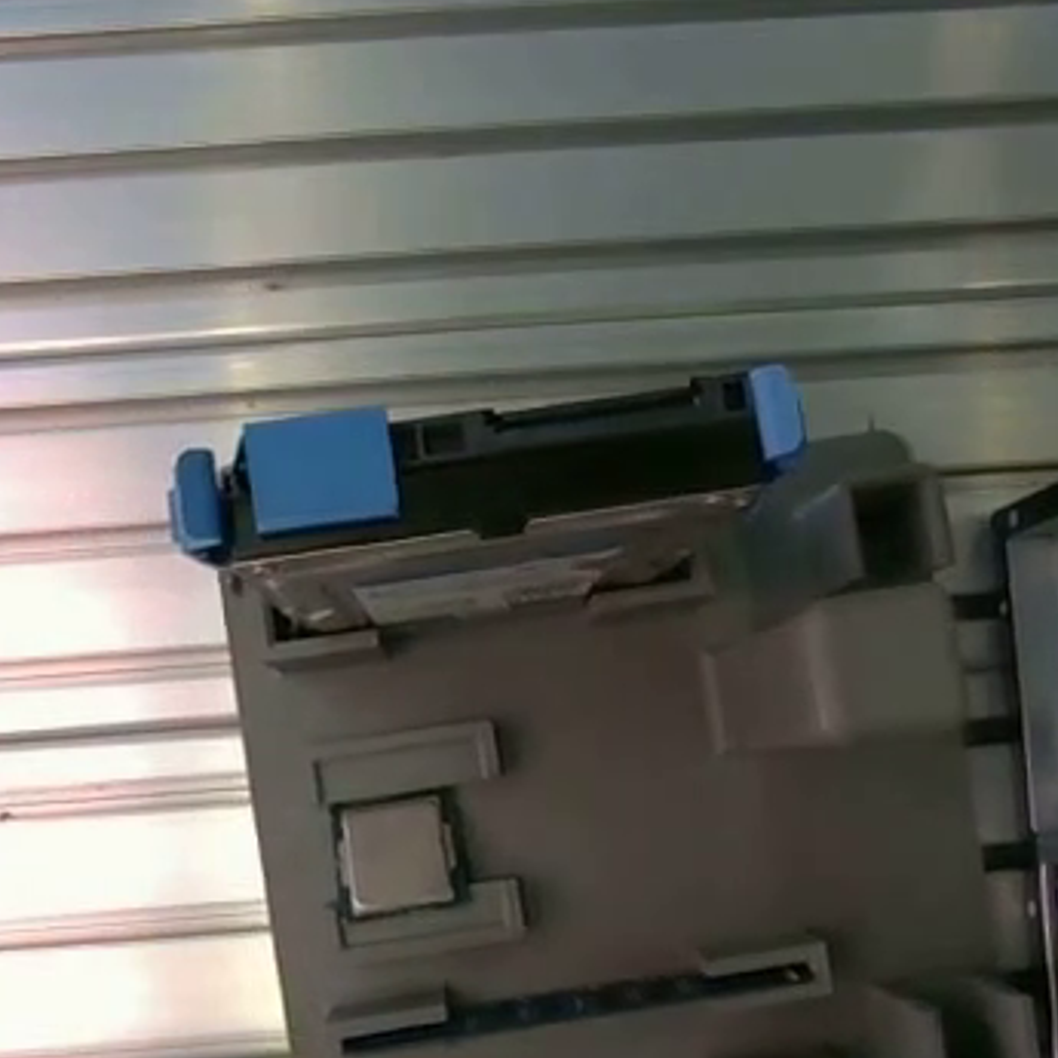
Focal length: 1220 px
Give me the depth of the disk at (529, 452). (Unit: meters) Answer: 0.225 m from the camera.
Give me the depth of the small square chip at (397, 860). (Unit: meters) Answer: 0.358 m from the camera.
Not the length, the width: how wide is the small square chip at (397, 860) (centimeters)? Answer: Maybe 3.4 cm.
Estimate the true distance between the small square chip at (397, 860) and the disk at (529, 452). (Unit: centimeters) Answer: Best guess: 16.6 cm.
